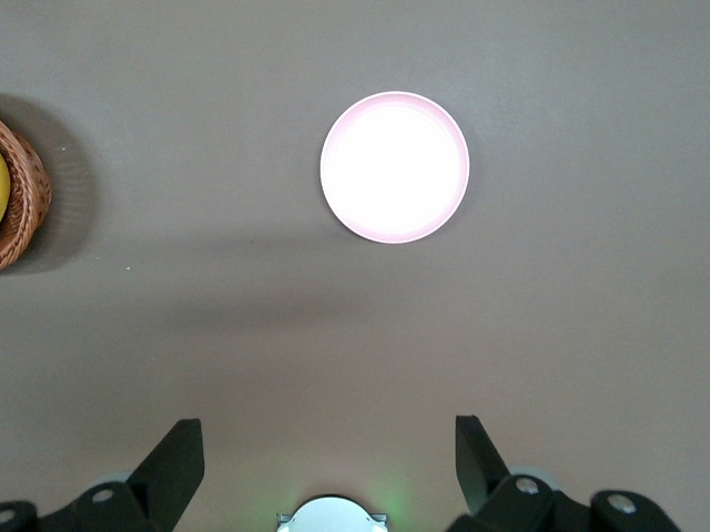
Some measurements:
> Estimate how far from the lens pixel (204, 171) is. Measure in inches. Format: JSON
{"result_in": 23.4}
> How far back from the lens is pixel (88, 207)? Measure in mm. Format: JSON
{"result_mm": 611}
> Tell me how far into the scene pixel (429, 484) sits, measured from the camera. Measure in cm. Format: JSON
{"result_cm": 70.0}
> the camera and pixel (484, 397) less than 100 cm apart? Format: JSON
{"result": true}
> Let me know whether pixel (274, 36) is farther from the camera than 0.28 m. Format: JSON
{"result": true}
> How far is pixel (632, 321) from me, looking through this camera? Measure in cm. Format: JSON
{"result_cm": 62.8}
